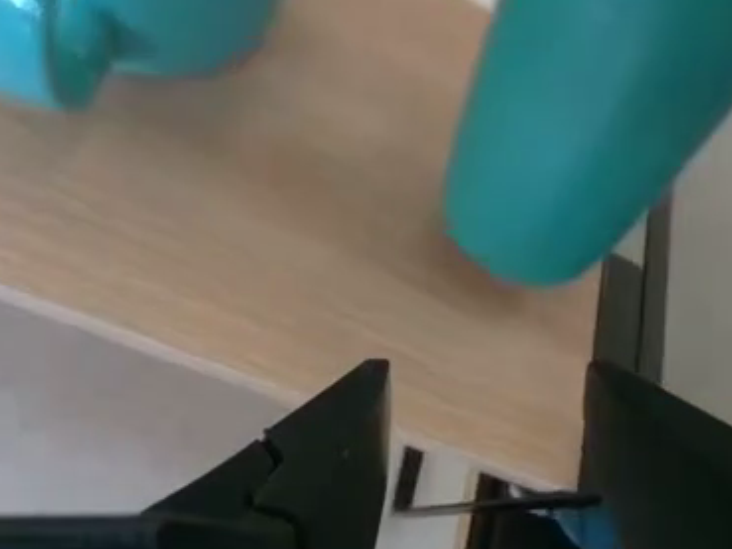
the spot at pixel (x=328, y=435) camera range - 77 mm
depth of the spot at pixel (x=633, y=476) - 82 mm
farther from lens, the spot at pixel (x=239, y=324) or the spot at pixel (x=387, y=526) - the spot at pixel (x=387, y=526)
the spot at pixel (x=183, y=64) z distance from camera - 189 mm
